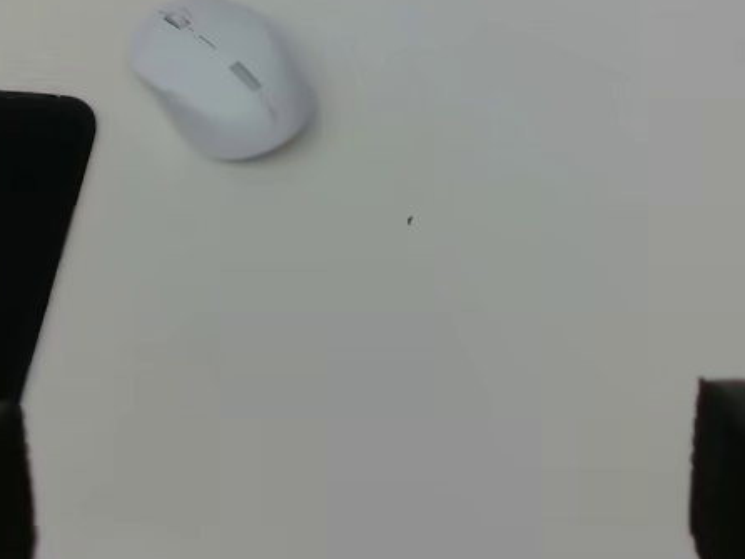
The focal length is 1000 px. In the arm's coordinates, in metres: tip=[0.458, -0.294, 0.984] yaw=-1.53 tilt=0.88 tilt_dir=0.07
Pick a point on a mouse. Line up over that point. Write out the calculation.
Mouse: at (224, 79)
Where the gripper would land: below the picture
Gap right in the picture ≈ -0.056 m
Gap up in the picture ≈ 0.217 m
Picture right, in the arm's axes = (cos(yaw), sin(yaw)) = (cos(-1.53), sin(-1.53)) = (0.041, -0.999)
Picture up, in the arm's axes = (-sin(yaw), cos(yaw)) = (0.999, 0.041)
Move = gap right × picture right + gap up × picture up = -0.056 × (0.041, -0.999) + 0.217 × (0.999, 0.041) = (0.214, 0.065) m
Target = tip + move = (0.458, -0.294) + (0.214, 0.065) = (0.672, -0.229) m
Distance to move = √(0.214² + 0.065²) = 0.224 m
Already lined up (within 0.02 m)? 0.224 ≥ 0.02, so no
